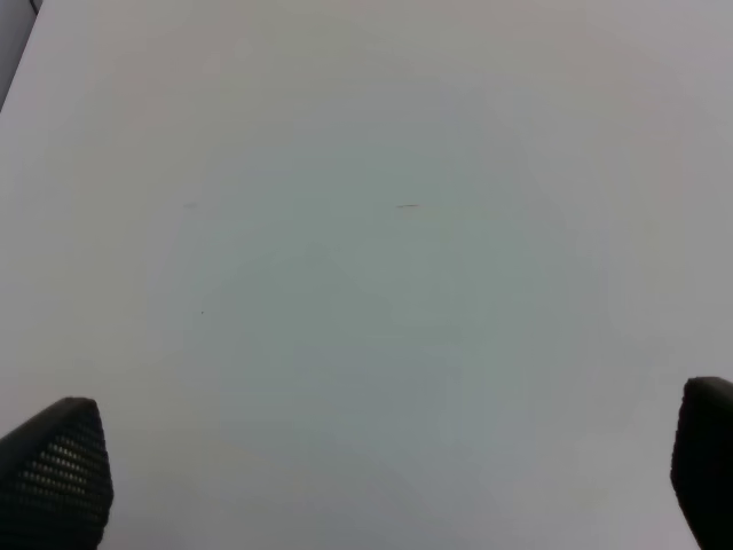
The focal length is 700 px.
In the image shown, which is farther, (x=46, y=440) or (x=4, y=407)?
(x=4, y=407)

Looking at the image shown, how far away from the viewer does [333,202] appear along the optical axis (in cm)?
45.3

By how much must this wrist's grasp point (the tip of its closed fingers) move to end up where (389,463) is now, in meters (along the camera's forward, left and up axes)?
(0.241, -0.007, -0.068)

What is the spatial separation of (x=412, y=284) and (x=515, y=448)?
112 millimetres

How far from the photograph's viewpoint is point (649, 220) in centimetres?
43.8

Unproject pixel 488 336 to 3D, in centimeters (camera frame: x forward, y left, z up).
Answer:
(39.8, -6.8, -3.4)

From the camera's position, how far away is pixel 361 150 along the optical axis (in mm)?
476

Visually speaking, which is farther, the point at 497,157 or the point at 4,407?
the point at 497,157

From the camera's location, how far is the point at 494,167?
0.465 meters

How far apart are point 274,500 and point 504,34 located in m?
0.378

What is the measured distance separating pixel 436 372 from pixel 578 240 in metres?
0.127

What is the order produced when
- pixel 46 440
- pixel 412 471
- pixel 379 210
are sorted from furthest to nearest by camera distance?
pixel 379 210, pixel 412 471, pixel 46 440

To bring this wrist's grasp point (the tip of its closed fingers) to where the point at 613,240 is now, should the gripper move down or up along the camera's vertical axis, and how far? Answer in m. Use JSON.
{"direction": "up", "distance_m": 0.050}

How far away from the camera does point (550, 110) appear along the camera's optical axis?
0.491m

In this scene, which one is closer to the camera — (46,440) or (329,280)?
(46,440)

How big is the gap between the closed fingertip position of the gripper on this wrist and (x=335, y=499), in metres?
0.247

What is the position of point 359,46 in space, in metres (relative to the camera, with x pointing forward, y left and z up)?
(0.532, 0.008, 0.174)

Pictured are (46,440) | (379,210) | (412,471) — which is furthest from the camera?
(379,210)

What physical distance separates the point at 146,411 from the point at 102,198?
0.516 feet

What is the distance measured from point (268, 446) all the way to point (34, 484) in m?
0.277

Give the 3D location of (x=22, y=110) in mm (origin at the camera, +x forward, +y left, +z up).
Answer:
(505, 249, 119)

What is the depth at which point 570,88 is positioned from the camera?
0.501 m

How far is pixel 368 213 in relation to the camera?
0.448 m

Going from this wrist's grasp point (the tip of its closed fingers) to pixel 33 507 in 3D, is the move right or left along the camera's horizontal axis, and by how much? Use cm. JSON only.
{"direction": "left", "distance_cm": 5.0}

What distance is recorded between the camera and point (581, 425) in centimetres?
36.9

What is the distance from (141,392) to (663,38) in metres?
0.445

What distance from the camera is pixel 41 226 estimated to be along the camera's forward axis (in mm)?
449
